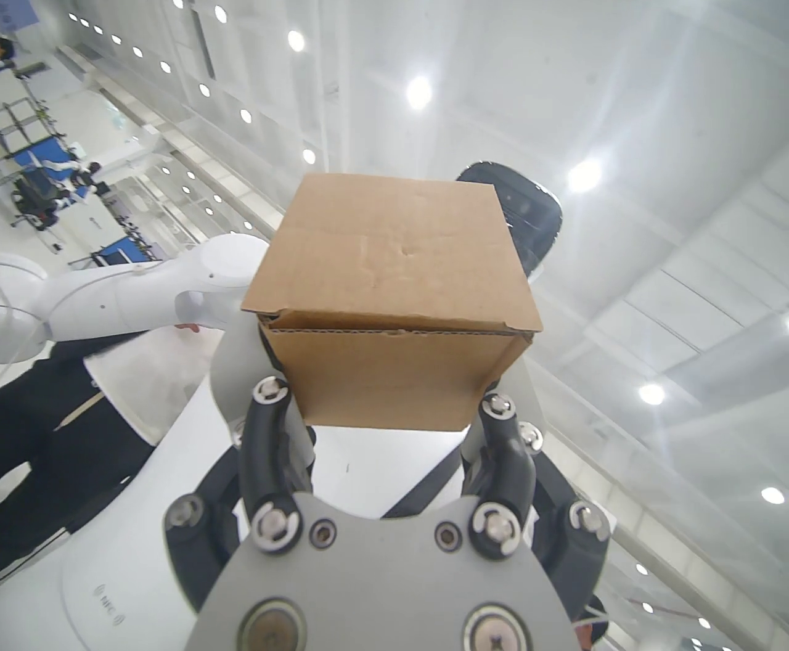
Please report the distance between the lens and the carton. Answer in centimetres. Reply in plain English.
The z-distance from the camera to the carton is 8.9 cm.

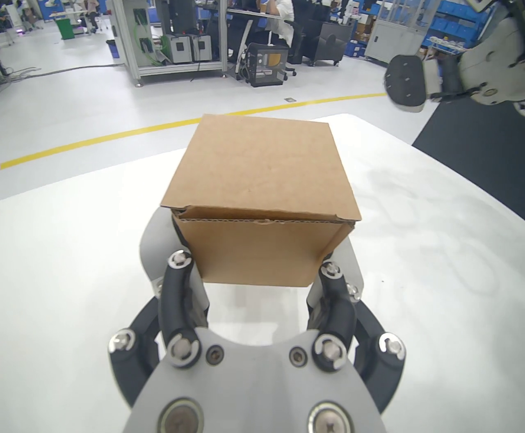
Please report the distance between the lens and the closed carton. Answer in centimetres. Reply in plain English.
The z-distance from the camera to the closed carton is 8.8 cm.

